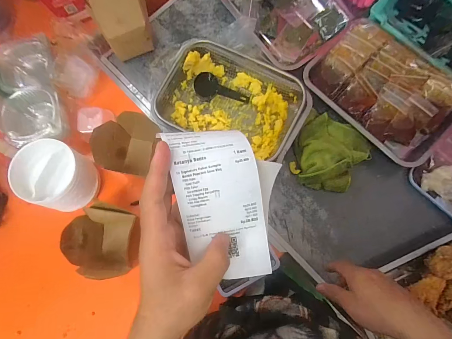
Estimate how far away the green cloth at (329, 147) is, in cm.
57.1
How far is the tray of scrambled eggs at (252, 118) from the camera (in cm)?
58.9
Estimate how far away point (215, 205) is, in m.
0.248
